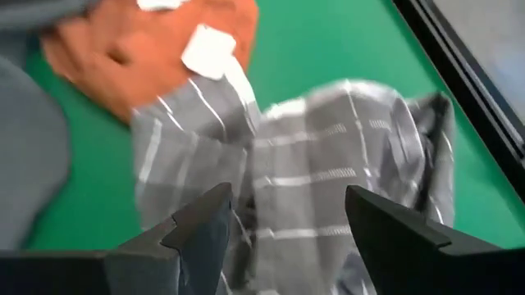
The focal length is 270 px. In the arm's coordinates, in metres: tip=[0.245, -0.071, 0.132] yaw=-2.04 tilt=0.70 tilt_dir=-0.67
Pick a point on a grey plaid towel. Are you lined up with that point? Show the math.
Grey plaid towel: pixel (328, 165)
Going straight down, the gripper lands at: (273, 206)
Error right in the picture ≈ 0.031 m
Error up in the picture ≈ 0.023 m
Picture right, in the arm's axes = (cos(yaw), sin(yaw)) = (cos(-2.04), sin(-2.04)) = (-0.452, -0.892)
Picture up, in the arm's axes = (-sin(yaw), cos(yaw)) = (0.892, -0.452)
Move = error right × picture right + error up × picture up = 0.031 × (-0.452, -0.892) + 0.023 × (0.892, -0.452) = (0.007, -0.038) m
New position = tip + move = (0.245, -0.071) + (0.007, -0.038) = (0.252, -0.109) m
Distance to move = √(0.007² + (-0.038)²) = 0.039 m
Lined up (within 0.02 m)? 0.039 ≥ 0.02, so no
